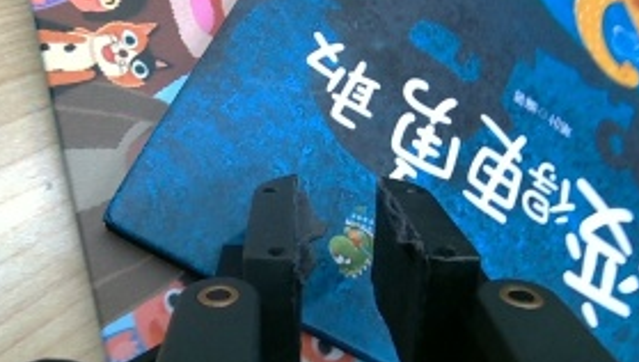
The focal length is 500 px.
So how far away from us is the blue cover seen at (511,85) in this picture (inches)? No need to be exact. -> Around 6 in.
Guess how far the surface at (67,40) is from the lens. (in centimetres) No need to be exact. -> Somewhere near 11 cm.
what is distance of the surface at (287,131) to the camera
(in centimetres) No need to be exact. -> Roughly 12 cm from the viewpoint.
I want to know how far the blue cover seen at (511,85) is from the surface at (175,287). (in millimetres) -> Roughly 116 mm.
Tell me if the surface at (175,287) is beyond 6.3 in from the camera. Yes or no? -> No.
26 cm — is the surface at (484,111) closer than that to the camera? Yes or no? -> Yes.
